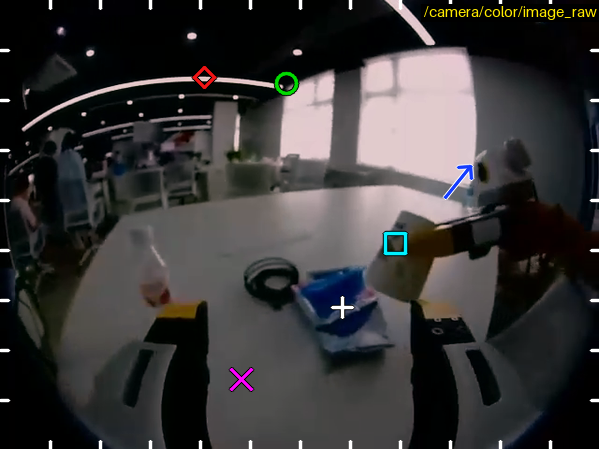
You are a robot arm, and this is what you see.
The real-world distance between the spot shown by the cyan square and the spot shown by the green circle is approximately 4884 millimetres.
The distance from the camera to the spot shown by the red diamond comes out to 2658 millimetres.
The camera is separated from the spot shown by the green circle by 3838 millimetres.
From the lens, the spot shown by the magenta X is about 181 millimetres away.
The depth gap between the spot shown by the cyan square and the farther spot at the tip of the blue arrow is 1390 millimetres.
